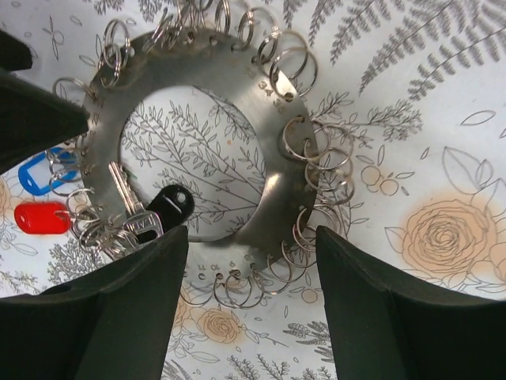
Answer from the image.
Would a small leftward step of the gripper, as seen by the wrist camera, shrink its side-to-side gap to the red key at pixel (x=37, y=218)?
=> yes
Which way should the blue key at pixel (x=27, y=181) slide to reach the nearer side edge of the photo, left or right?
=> left
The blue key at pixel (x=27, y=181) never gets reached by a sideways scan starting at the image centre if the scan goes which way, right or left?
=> right
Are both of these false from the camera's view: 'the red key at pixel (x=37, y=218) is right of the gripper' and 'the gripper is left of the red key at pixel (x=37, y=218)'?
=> yes
